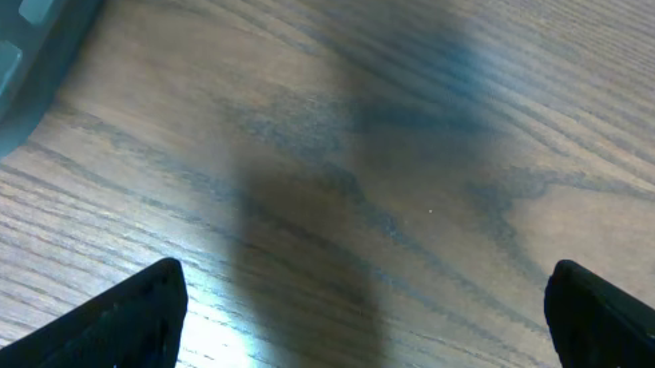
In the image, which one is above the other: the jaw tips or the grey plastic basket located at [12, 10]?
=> In the image, the grey plastic basket located at [12, 10] is above the jaw tips.
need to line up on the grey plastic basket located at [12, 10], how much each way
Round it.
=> To line the gripper up with the grey plastic basket located at [12, 10], it should move 11 cm to the left and 5 cm up.
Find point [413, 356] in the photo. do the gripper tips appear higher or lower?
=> The gripper tips are higher in the photo.
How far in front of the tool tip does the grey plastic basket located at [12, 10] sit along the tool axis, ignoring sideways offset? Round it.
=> Only counting the approach direction, the grey plastic basket located at [12, 10] is forward of the fingertip plane by 7 cm.
